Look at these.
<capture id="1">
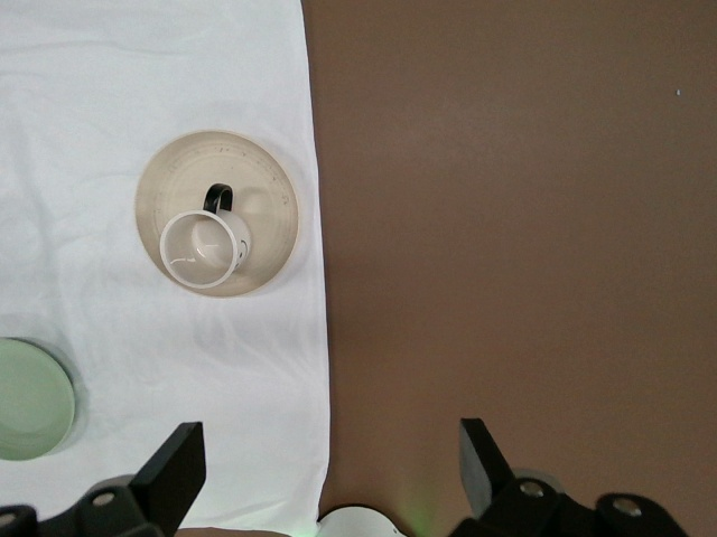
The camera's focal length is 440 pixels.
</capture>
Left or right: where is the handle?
Left.
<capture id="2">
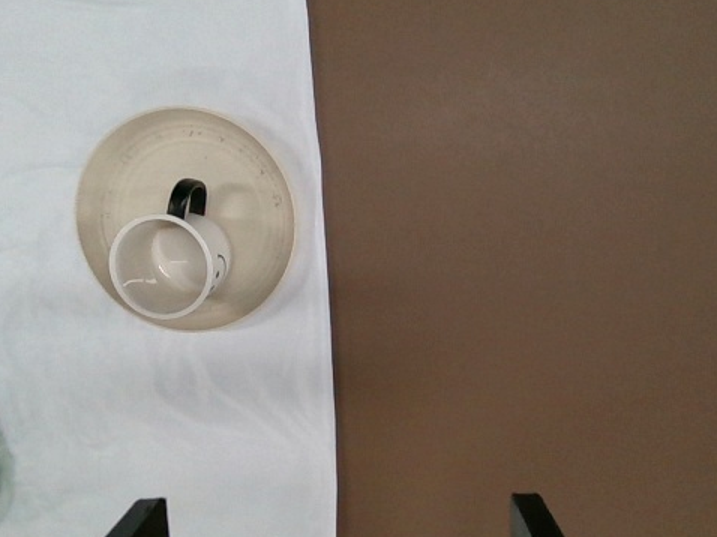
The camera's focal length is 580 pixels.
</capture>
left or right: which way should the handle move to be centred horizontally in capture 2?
Right.
